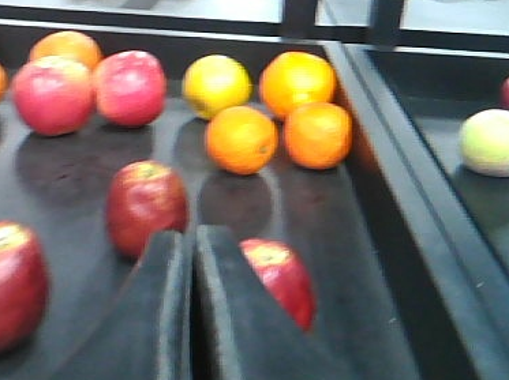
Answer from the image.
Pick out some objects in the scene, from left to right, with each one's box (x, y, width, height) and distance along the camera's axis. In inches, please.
1. red apple: [11, 56, 85, 80], 29.8 in
2. orange fruit: [29, 30, 73, 41], 34.7 in
3. red apple: [93, 50, 73, 78], 30.8 in
4. red apple: [106, 161, 82, 98], 21.4 in
5. orange fruit: [205, 105, 73, 71], 27.5 in
6. red apple: [240, 238, 75, 93], 17.6 in
7. orange fruit: [259, 50, 77, 70], 32.8 in
8. orange fruit: [282, 102, 70, 68], 28.3 in

